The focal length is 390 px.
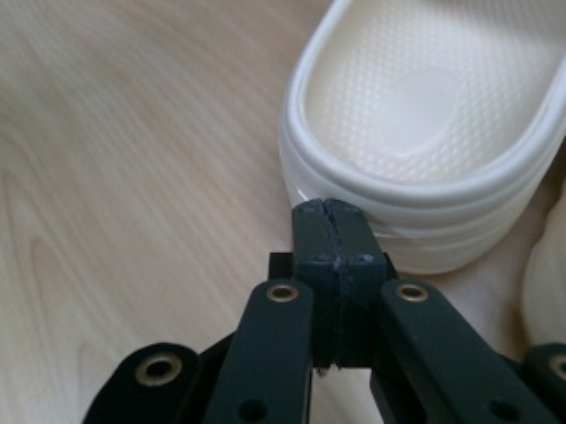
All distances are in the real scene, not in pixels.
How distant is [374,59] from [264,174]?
6.6 cm

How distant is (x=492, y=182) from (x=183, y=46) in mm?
195

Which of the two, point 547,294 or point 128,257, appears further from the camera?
point 128,257

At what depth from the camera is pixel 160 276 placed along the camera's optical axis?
15.8 centimetres

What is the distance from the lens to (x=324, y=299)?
0.259 ft

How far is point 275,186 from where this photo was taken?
0.170 metres

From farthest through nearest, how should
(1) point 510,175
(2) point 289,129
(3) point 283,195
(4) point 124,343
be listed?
(3) point 283,195 → (4) point 124,343 → (2) point 289,129 → (1) point 510,175

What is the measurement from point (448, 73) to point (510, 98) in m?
0.028

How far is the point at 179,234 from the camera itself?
0.166 m

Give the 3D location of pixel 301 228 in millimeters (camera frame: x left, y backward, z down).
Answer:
(-5, -92, 4)

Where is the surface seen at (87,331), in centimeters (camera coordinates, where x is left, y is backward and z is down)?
(7.6, -15.2, 4.7)

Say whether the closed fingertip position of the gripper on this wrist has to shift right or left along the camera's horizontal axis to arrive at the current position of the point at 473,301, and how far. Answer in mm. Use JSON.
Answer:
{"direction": "right", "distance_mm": 56}

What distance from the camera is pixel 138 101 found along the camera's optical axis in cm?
20.9

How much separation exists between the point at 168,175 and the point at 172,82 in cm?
6.3

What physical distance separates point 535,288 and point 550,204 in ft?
0.121

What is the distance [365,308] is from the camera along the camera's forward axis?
0.078m

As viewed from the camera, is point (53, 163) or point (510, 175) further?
point (53, 163)

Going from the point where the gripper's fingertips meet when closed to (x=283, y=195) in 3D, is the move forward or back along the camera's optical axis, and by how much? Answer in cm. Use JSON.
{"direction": "forward", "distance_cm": 5.5}

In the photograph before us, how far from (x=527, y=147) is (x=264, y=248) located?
0.098m

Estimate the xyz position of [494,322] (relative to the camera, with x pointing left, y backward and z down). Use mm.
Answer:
(-73, -130, 38)

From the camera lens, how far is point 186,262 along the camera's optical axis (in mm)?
159

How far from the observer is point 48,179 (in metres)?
0.193

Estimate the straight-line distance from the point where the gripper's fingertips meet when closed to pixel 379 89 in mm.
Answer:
68

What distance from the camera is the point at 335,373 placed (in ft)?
0.398

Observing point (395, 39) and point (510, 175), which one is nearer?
point (510, 175)

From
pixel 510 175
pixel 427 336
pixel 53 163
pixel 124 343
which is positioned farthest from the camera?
pixel 53 163

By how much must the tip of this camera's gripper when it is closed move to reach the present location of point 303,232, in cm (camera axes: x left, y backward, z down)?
(0.7, 2.2, -0.2)
